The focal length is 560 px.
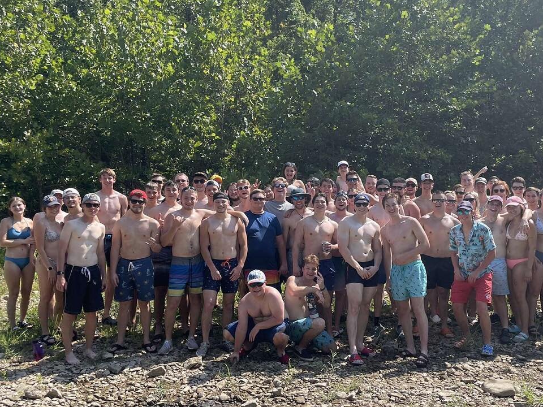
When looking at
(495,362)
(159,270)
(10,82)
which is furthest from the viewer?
(10,82)

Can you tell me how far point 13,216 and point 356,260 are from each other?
4.80 metres

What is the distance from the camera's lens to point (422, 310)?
22.0 ft

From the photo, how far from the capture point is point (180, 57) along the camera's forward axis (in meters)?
14.9

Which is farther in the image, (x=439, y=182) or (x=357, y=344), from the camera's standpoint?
(x=439, y=182)

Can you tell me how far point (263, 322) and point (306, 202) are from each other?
2.09 m

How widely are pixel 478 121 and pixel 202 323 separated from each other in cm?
1242

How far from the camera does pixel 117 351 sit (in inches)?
285

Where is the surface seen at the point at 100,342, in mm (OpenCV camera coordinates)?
(-2247, 1848, 7620)

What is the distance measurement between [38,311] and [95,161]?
827 centimetres

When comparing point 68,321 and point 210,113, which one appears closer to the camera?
point 68,321

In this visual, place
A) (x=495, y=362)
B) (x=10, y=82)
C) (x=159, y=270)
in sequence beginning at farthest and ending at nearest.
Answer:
(x=10, y=82), (x=159, y=270), (x=495, y=362)

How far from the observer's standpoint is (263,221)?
7.56 m

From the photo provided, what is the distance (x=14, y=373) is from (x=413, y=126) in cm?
1168

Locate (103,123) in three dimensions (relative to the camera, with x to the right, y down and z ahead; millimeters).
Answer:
(-4281, -2052, 14939)

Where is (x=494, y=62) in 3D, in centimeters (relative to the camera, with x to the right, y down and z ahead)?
(660, -419, 1621)

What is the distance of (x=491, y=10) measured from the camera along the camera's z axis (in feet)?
56.8

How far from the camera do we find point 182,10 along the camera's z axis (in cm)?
1878

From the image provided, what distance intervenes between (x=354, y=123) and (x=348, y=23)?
3525mm

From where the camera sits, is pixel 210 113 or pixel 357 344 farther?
pixel 210 113

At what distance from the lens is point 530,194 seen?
7.74m

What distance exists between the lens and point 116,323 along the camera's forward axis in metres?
8.40

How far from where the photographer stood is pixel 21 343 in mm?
7682
